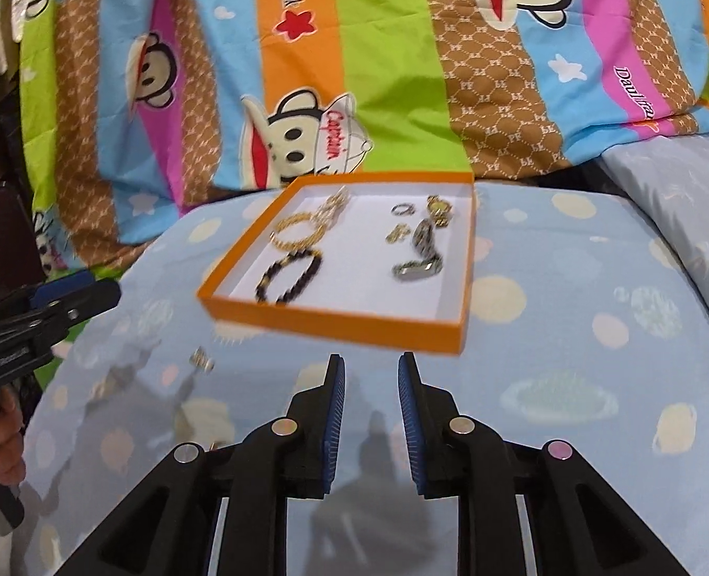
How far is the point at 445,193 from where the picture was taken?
329 mm

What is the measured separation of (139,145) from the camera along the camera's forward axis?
50.9cm

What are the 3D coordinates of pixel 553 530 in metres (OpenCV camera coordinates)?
(0.040, 0.050, 0.043)

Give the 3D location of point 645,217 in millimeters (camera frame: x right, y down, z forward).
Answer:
(318, -77, 240)

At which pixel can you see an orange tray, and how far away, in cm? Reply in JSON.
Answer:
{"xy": [327, 323], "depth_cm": 21.1}

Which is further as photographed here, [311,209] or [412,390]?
[311,209]

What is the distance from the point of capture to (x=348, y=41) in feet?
1.31

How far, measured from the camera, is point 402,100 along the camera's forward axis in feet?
1.36

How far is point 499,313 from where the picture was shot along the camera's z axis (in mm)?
209

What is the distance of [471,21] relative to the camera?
0.35 metres

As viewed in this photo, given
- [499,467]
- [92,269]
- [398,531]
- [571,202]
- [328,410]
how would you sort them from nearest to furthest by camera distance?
[499,467] → [328,410] → [398,531] → [571,202] → [92,269]

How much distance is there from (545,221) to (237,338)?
0.30m

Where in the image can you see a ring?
[403,208]

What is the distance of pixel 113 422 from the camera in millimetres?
206

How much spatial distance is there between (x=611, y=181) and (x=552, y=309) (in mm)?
267

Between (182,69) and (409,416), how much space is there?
752 mm

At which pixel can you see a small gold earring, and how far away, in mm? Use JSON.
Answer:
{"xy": [202, 359], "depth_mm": 238}

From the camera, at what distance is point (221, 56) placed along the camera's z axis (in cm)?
40.8

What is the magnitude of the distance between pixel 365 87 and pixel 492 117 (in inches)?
7.50

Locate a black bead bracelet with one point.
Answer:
(290, 279)

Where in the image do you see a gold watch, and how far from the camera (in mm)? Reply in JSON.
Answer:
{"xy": [439, 208], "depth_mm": 297}

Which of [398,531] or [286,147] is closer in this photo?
[398,531]

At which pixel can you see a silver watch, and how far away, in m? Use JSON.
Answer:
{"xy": [426, 252], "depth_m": 0.263}
